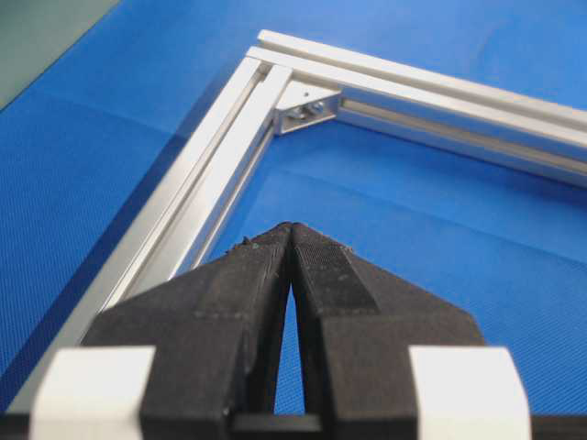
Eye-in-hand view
Looking at this photo, is the spot at (238, 269) or the spot at (409, 245) farther from where the picture was taken? spot at (409, 245)
For this image, determine the depth of the spot at (172, 247). Answer in mm. Number only. 244
how far away is the spot at (514, 295) from the camera in this shot
Answer in mm. Number only. 269
Please tell me the depth of the spot at (501, 396) as seen from the camera. Answer in mm. Number only. 63
Of the two, the spot at (242, 34) and the spot at (355, 271), which is closest to the camera? spot at (355, 271)
Judging from the image, how far is the spot at (238, 269) from the spot at (172, 247) in mm? Number only. 147
